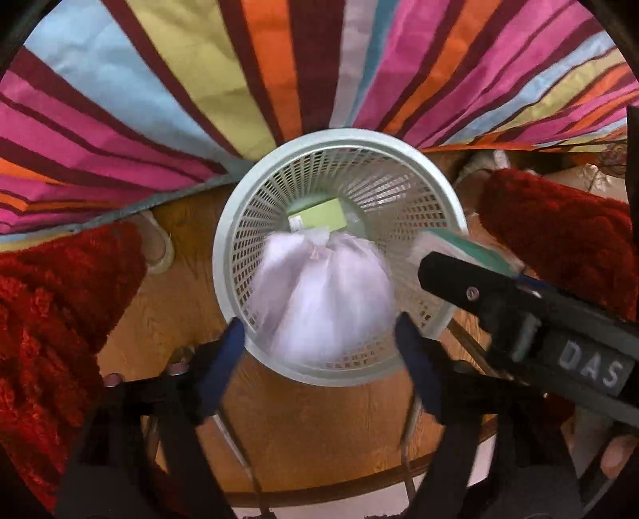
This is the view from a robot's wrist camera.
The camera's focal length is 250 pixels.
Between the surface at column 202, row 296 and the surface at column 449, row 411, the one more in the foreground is the surface at column 449, row 411.
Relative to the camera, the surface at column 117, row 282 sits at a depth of 20 cm.
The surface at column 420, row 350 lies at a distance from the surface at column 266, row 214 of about 25 cm.
